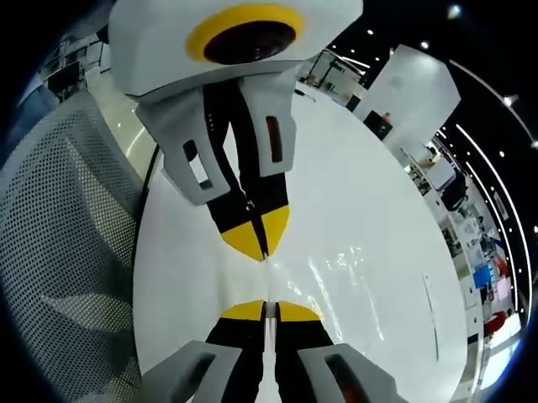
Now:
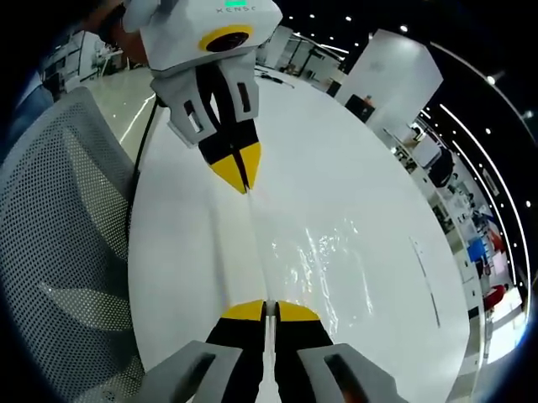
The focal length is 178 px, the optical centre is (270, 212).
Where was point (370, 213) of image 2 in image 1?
[384, 248]
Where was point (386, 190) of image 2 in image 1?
[401, 220]
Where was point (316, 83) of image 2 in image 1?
[335, 96]
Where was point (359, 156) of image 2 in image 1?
[377, 182]
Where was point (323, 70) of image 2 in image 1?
[342, 83]
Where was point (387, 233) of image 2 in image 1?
[399, 269]
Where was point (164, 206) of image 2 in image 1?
[172, 239]
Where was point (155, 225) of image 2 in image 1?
[161, 259]
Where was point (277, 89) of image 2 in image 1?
[299, 102]
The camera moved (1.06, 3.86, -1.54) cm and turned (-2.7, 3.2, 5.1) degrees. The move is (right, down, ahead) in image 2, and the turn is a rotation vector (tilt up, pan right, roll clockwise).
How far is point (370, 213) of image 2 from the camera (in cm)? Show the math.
In image 1: (384, 248)
Lens distortion: too large to triangulate
Depth by eye: about 34.6 cm
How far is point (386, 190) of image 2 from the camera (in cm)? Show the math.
In image 1: (401, 220)
Lens distortion: too large to triangulate
Depth by eye: about 47.0 cm
